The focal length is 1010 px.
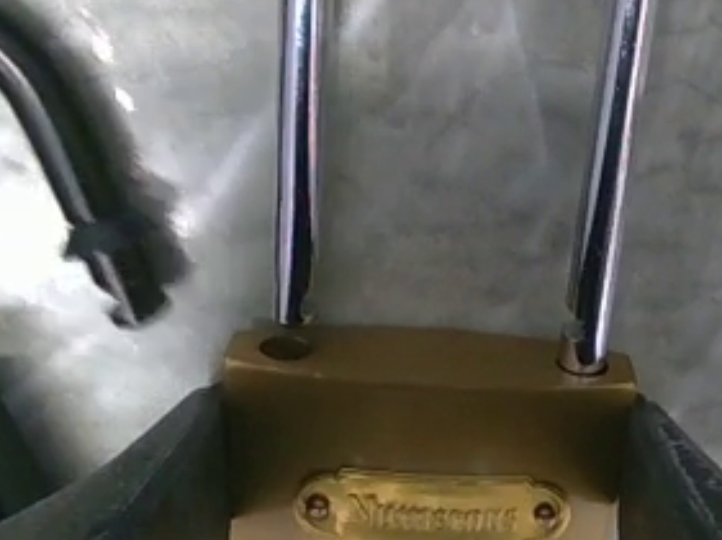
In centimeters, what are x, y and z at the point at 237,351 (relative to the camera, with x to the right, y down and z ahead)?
(-1.6, 1.1, 13.9)

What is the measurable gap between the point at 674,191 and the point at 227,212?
63 millimetres

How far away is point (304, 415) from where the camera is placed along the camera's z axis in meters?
0.14

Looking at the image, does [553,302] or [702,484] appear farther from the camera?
[553,302]

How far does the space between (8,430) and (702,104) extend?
0.11 m

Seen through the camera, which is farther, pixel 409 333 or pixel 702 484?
pixel 409 333

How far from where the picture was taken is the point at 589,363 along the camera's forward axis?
0.446ft

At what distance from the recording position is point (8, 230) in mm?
145

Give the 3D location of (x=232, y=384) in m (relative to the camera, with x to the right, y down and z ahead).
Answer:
(-0.017, 0.015, 0.137)

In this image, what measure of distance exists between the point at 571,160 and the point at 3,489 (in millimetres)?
91

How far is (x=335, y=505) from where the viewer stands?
0.14 meters

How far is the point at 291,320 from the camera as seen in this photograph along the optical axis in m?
0.15

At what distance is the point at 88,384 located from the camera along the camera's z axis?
0.15m

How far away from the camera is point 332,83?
0.14 metres

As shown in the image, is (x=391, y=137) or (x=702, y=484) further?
(x=391, y=137)

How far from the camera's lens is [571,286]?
0.14 metres

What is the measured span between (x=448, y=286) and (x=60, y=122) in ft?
0.18

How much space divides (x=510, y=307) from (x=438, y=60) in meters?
0.04

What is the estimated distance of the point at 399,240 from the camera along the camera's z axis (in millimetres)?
143

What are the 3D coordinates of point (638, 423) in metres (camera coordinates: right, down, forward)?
(0.035, 0.020, 0.125)
